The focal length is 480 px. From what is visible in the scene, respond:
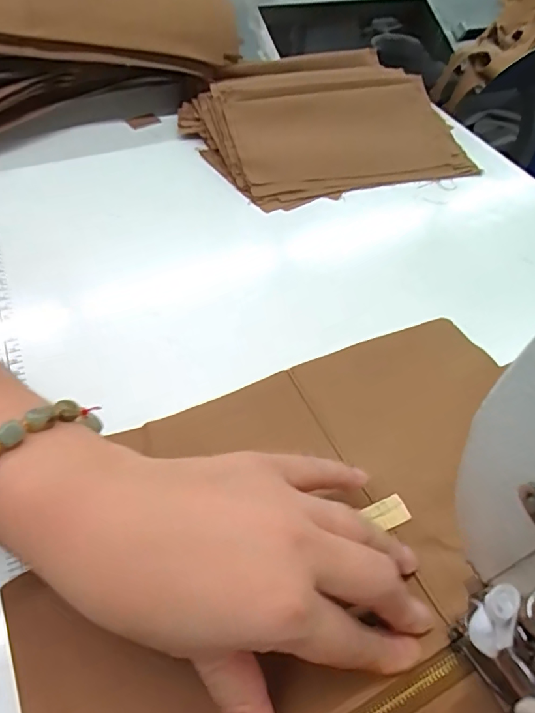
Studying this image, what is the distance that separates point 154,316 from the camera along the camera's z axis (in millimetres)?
505

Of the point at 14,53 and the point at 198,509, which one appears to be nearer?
the point at 198,509

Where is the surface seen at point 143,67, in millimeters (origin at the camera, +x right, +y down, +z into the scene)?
(-121, -283, 471)

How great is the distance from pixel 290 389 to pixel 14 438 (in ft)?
0.507

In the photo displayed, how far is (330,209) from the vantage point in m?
0.443

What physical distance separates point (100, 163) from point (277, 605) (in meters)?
0.413

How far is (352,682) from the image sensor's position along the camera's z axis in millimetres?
206

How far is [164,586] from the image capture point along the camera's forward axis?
0.552 ft

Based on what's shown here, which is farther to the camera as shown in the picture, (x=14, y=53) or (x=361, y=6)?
(x=361, y=6)

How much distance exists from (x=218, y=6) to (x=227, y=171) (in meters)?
0.173

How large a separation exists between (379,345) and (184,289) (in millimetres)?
241

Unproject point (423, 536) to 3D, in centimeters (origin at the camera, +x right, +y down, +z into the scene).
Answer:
(8.0, 9.3, 24.7)

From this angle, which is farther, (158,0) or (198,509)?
(158,0)

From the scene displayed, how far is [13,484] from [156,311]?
337 mm

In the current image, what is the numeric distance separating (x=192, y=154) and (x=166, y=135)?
0.050m

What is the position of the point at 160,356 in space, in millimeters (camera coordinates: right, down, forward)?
(-117, 0, 529)

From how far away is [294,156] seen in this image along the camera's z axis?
1.433 ft

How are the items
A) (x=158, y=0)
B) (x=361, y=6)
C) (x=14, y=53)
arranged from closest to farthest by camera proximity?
1. (x=14, y=53)
2. (x=158, y=0)
3. (x=361, y=6)

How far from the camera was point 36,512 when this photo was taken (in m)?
0.178

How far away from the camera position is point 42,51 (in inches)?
16.91

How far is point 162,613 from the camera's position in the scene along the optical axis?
166mm

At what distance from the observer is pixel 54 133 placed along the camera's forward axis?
461 mm

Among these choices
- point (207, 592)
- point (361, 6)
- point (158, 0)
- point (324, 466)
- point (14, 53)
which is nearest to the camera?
point (207, 592)
